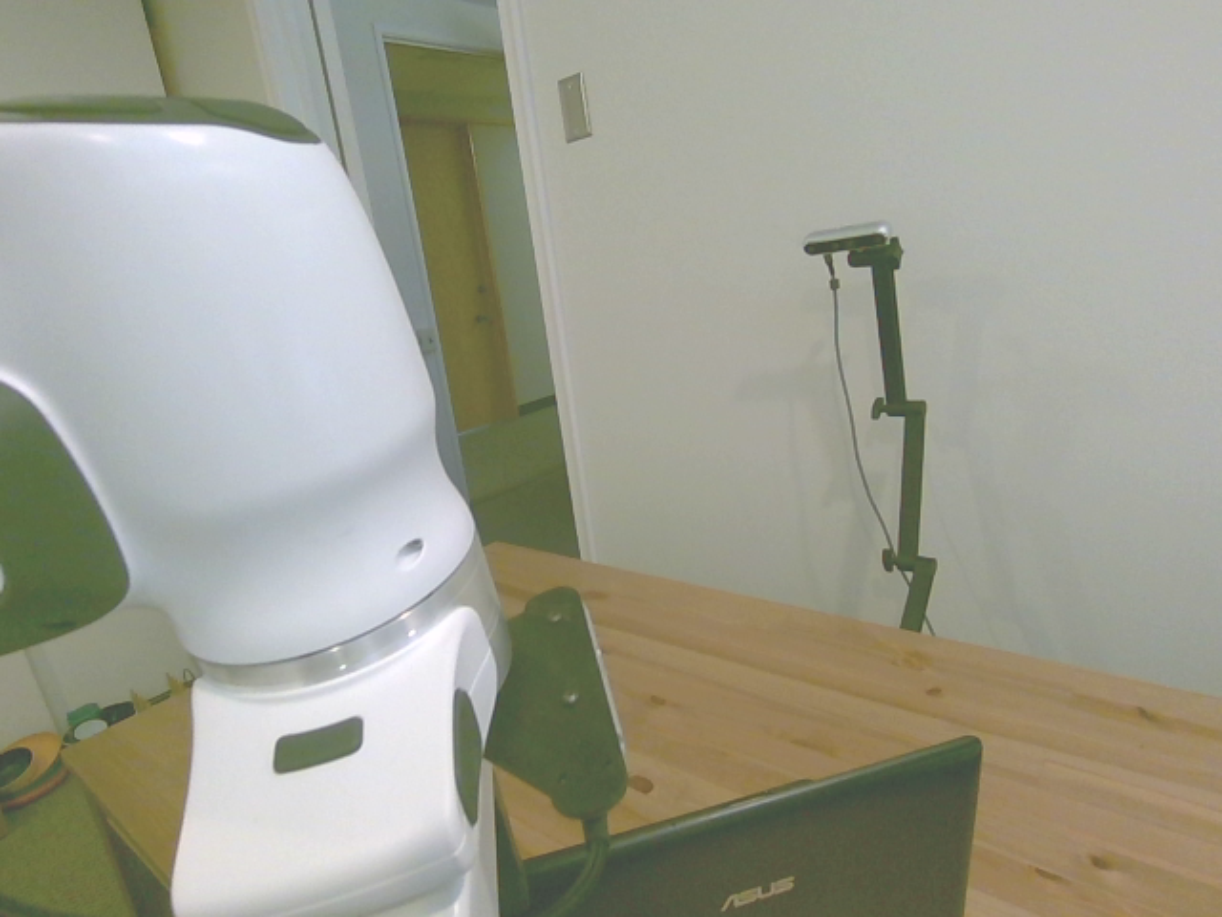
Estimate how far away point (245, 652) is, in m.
0.190
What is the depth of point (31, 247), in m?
0.154
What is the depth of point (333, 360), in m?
0.175
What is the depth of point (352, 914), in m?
0.171
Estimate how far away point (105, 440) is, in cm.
16.8
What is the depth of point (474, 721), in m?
0.206
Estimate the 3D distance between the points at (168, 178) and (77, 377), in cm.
4.8
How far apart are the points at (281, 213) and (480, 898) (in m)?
0.204
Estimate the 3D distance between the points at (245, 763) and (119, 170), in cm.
13.5
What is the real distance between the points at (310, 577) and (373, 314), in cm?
6.8
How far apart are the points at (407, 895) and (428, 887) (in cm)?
0.5
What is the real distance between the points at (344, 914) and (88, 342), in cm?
13.9
